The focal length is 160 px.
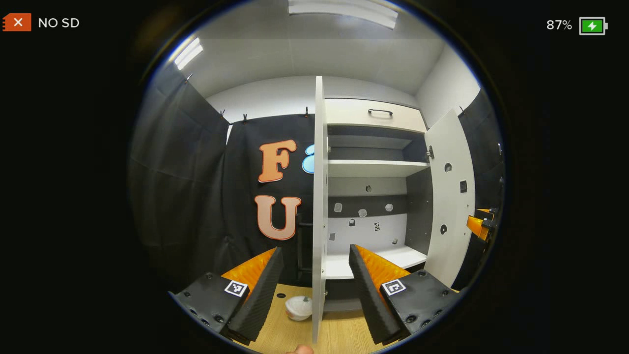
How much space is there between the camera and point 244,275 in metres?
0.080

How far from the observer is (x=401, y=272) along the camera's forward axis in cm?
7.6

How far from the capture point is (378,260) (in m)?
0.101

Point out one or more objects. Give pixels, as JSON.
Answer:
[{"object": "white bowl", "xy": [299, 308]}]
